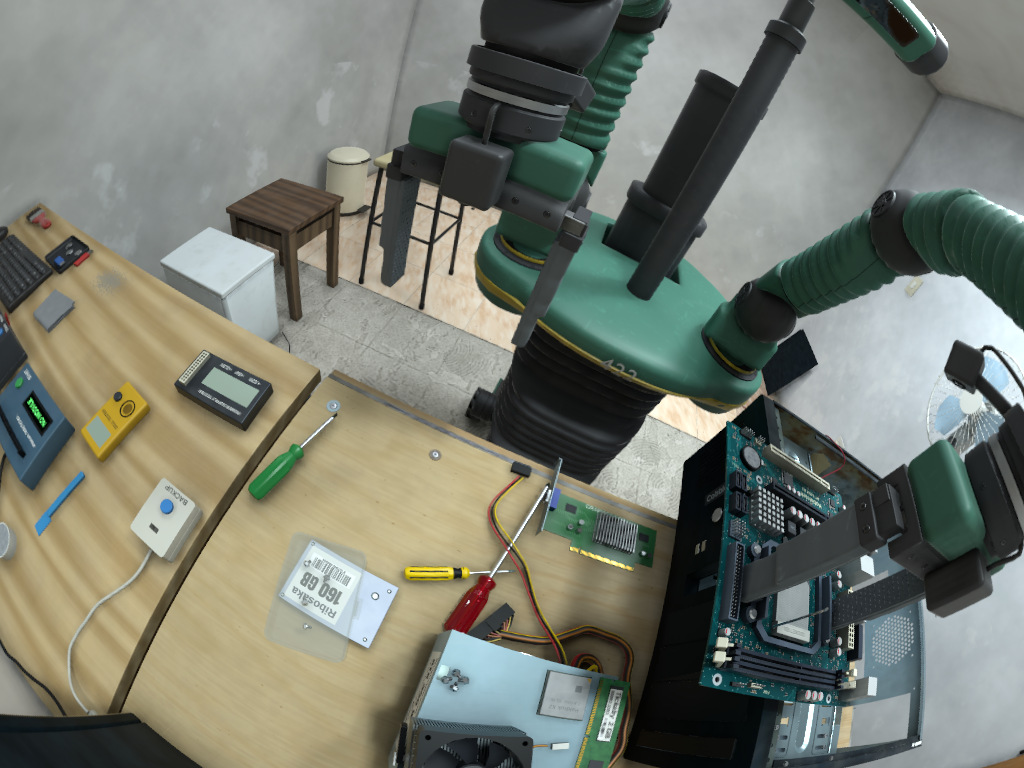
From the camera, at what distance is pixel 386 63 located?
5.966 feet

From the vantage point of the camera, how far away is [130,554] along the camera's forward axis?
0.24 metres

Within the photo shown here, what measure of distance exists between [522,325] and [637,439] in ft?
4.80

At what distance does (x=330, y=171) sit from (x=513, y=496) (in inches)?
85.23

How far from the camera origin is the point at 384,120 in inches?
87.18

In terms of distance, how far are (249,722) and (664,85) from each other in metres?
2.75

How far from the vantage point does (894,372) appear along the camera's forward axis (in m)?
1.27

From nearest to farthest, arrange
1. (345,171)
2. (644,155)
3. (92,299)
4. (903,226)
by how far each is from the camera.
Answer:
1. (903,226)
2. (92,299)
3. (345,171)
4. (644,155)

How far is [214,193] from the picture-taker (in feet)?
4.08

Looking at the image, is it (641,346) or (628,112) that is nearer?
(641,346)

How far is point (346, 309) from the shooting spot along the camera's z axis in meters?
1.60

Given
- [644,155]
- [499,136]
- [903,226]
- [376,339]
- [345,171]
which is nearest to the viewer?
[499,136]

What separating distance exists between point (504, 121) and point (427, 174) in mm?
66

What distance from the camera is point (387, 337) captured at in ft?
5.15

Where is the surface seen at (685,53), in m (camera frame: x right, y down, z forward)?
(0.976, -1.860, 1.503)

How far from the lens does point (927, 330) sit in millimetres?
1089

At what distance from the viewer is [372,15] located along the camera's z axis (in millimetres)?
1402

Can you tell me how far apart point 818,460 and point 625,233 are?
1.756 ft

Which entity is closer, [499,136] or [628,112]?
[499,136]

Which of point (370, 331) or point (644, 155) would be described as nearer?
point (370, 331)

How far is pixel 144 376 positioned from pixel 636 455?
1604 mm

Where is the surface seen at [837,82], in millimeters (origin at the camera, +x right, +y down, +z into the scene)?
(1890, -1751, 1219)

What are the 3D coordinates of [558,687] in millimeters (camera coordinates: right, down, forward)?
(37, 239, 243)
